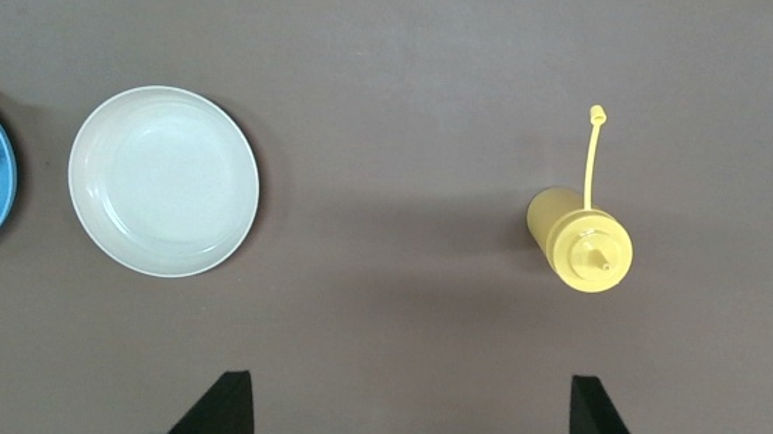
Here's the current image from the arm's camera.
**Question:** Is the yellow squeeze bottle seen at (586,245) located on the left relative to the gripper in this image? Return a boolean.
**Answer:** false

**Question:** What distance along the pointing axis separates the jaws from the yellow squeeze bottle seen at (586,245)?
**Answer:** That'd be 9.4 in.

